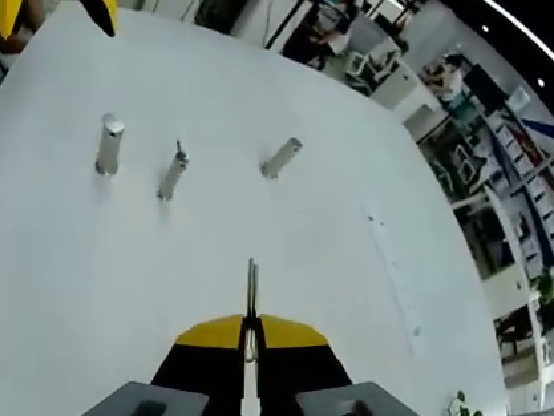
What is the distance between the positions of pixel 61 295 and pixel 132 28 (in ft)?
1.566

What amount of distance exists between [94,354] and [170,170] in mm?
176

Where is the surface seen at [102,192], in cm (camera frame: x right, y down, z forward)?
(-16.6, -1.4, 23.4)

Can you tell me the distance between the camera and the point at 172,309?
0.729 feet

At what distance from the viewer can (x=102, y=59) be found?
12.46 inches

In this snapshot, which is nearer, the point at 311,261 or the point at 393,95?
the point at 311,261

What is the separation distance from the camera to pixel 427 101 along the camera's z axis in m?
3.088

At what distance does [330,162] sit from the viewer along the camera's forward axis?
1.640 feet

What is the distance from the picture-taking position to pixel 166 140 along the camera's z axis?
31.3 cm

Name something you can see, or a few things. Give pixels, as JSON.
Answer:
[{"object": "held cotter", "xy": [253, 287]}]

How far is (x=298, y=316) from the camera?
29.5 centimetres

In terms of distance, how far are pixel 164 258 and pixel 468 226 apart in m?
4.087

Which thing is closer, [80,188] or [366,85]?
[80,188]

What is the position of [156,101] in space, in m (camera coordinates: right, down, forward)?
(-0.160, -0.144, 0.336)

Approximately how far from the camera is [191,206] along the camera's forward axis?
11.35 inches

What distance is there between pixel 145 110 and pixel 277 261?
0.248 metres

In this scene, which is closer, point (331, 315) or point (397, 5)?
point (331, 315)

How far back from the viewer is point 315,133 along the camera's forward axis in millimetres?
528
